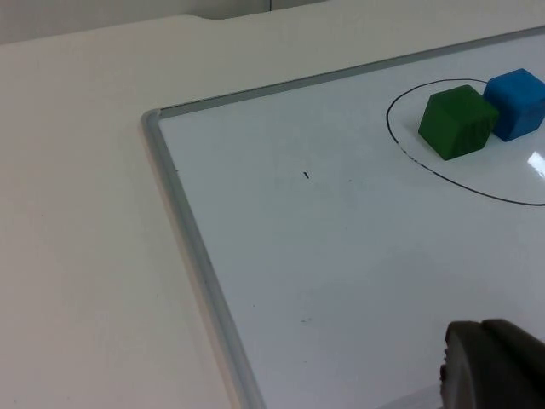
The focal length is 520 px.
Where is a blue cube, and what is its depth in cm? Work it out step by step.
Location: (515, 93)
Edge pixels: (509, 72), (526, 133)
Size in pixels = √((526 − 509)² + (133 − 72)²) = 63 px
Actual size ≈ 6.7 cm
Depth = focal length × actual size ÷ size in pixels = 520 × 6.7 ÷ 63 = 55.3 cm
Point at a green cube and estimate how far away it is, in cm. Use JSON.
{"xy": [458, 121], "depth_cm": 50.9}
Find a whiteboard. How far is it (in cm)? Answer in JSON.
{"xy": [343, 242], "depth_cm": 47.2}
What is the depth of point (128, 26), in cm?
69.3
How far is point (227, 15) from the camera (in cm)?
77.5
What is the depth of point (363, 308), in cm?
42.9
